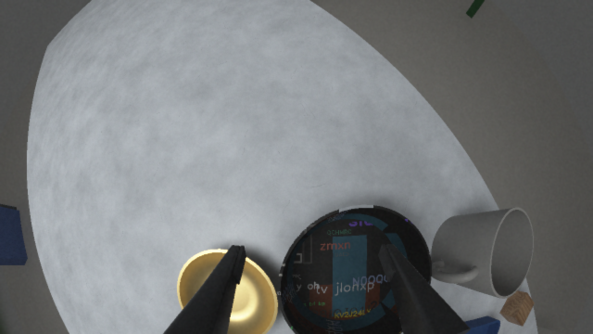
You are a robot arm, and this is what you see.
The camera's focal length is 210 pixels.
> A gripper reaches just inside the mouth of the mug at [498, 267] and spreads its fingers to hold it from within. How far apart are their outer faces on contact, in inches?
3.3 in.
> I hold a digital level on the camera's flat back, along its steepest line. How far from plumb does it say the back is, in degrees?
76 deg.
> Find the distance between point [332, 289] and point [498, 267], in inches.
8.1 in.
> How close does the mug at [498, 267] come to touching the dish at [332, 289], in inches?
0.4 in.
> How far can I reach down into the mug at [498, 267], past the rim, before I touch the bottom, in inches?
3.8 in.
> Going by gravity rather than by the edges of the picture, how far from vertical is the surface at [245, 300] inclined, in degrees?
90 deg.
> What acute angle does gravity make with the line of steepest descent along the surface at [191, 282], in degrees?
43 deg.
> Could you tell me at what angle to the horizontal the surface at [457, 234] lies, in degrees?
89 deg.
